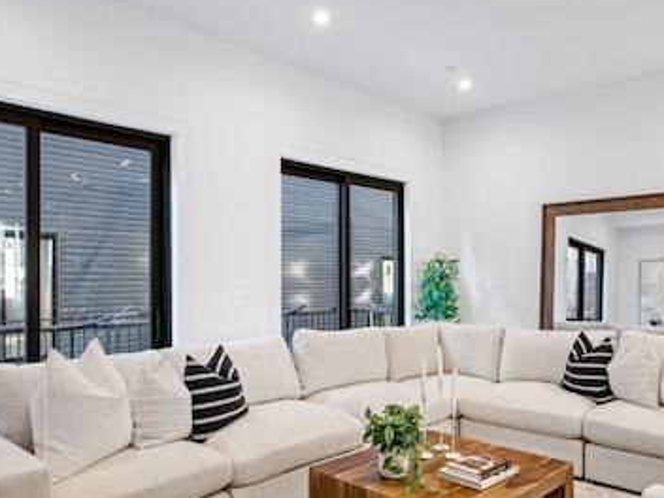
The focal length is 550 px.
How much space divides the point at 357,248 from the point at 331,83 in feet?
5.07

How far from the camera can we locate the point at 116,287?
3934 millimetres

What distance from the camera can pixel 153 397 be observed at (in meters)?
2.80

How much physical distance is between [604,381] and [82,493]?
121 inches

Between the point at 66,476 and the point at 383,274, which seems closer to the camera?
the point at 66,476

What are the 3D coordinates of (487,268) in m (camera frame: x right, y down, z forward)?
(1.67, 0.22, 5.72)

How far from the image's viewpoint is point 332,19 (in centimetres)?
394

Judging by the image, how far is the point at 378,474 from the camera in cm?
235

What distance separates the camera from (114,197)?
13.1 feet

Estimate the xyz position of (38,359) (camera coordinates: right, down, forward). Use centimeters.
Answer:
(-177, 69, 354)

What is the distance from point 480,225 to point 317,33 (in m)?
2.69

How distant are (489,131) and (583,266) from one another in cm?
175

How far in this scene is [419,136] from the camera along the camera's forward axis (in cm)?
592

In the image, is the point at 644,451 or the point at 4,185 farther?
the point at 4,185

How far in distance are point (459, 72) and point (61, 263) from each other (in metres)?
3.43

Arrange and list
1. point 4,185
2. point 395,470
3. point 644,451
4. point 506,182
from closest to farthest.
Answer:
point 395,470 → point 644,451 → point 4,185 → point 506,182

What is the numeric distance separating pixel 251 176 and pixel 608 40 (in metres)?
2.89

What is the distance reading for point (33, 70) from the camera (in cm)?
349

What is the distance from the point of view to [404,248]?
5.87 metres

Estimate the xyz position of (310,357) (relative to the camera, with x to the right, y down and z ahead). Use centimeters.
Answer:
(-14, 78, 392)

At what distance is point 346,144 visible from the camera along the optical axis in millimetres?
5182

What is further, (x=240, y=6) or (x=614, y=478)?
(x=240, y=6)

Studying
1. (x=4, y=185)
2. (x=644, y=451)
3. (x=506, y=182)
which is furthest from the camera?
(x=506, y=182)
